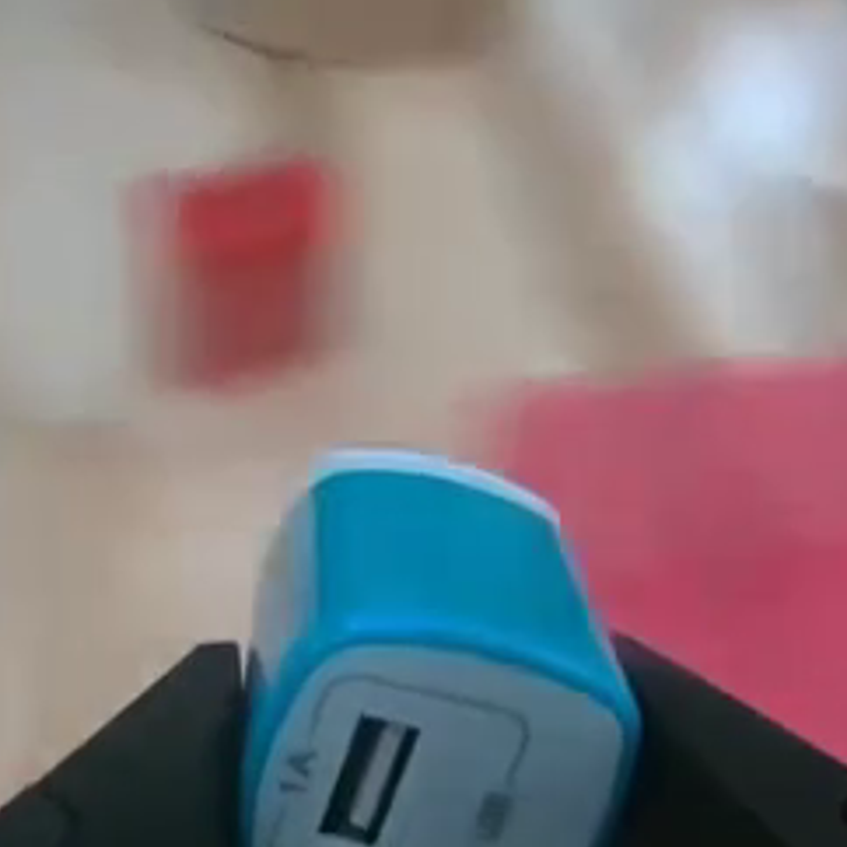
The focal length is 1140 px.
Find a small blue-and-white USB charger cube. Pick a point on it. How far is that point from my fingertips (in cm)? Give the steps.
Where the fingertips would meet: pixel (421, 693), depth ≈ 11.0 cm
Small blue-and-white USB charger cube: pixel (442, 726), depth ≈ 8.2 cm
Forward = object depth − fingertip depth = 8.2 − 11.0 = -2.8 cm
Right of the fingertips ≈ -0.1 cm
Down from the fingertips ≈ -0.2 cm
Straight-line distance = √(forward² + right² + down²) = √((-2.8)² + (-0.1)² + (-0.2)²) = 2.8 cm
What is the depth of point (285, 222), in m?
0.290
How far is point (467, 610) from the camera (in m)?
0.082
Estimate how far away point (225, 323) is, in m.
0.305
